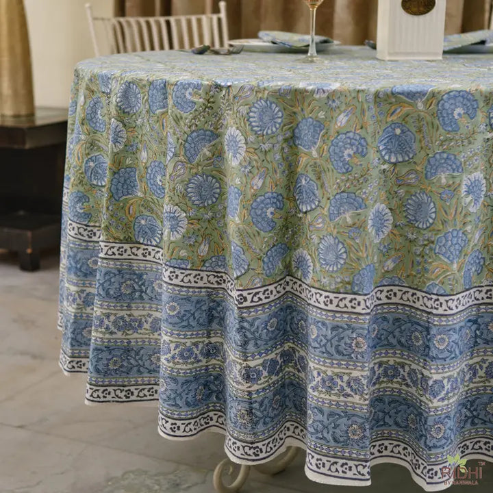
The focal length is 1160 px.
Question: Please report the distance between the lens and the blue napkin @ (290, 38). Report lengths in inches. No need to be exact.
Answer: 103 inches.

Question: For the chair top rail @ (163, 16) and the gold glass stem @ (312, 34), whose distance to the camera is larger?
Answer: The chair top rail.

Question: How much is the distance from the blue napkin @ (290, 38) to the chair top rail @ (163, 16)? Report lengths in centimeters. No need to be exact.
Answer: 129 centimeters.

